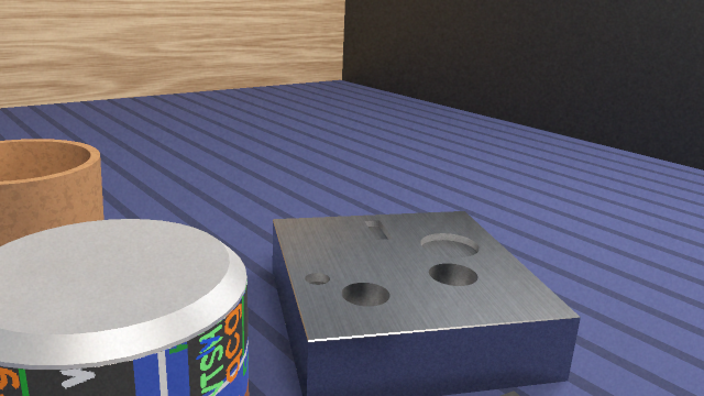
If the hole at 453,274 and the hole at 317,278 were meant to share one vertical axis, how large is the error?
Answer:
roughly 7 cm
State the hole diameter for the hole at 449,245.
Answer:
roughly 4 cm
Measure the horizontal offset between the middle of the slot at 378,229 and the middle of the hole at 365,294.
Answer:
roughly 8 cm
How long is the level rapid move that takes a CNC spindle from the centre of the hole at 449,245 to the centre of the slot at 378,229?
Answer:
roughly 5 cm
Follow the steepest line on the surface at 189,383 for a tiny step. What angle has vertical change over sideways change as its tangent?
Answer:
roughly 90°
